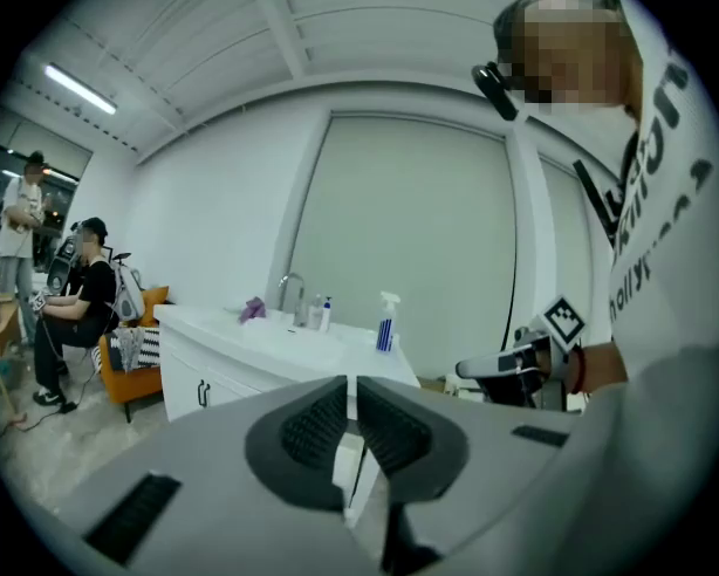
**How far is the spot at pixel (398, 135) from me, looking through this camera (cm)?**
113.8 cm

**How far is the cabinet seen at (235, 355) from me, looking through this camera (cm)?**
42.2 cm

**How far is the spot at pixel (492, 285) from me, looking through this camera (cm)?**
101.2 cm

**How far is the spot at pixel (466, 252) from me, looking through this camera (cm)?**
104.0 cm

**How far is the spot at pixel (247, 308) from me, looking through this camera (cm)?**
83.8 cm

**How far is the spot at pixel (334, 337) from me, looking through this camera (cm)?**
78.4 cm

